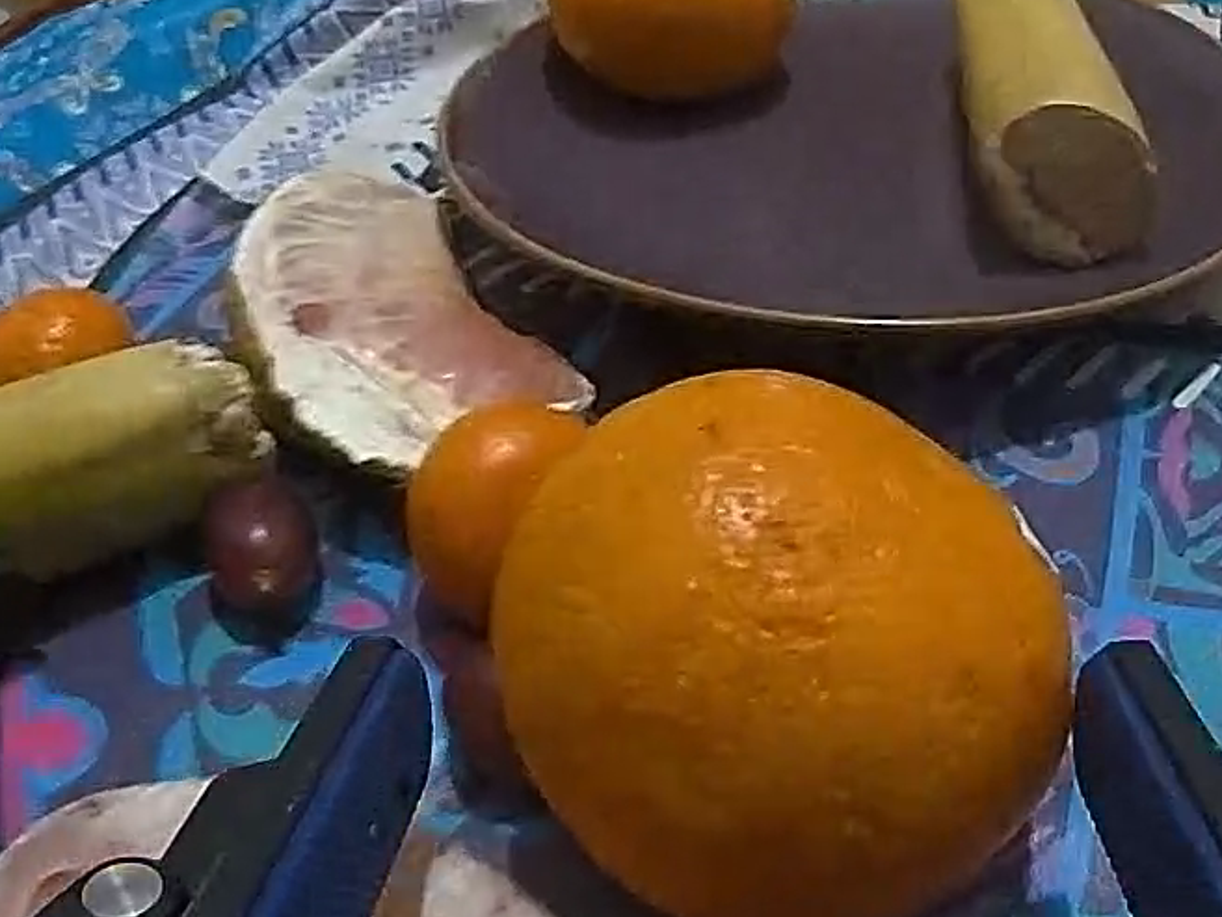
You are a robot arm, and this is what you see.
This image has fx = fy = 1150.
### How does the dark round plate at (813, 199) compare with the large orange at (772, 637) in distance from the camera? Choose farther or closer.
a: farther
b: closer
a

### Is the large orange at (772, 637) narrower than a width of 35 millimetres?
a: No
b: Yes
a

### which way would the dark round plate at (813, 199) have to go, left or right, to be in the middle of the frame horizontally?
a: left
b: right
a

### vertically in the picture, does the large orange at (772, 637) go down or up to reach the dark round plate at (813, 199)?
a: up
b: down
a

